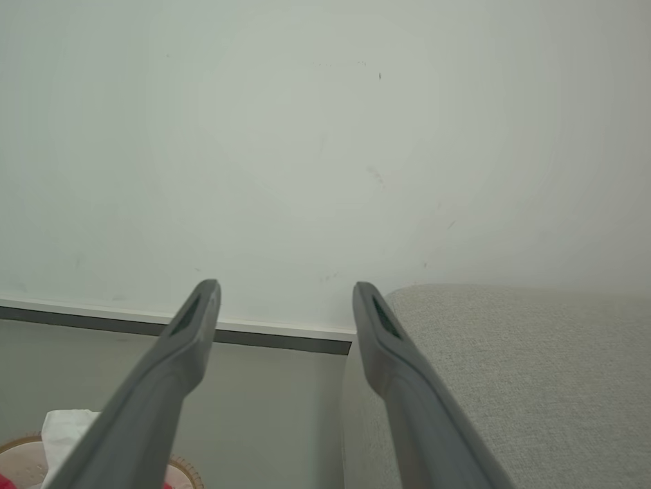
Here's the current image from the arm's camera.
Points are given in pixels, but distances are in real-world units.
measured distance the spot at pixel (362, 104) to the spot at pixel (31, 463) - 73.8 cm
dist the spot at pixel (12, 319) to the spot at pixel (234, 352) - 60.3 cm
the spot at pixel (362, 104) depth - 60.4 cm
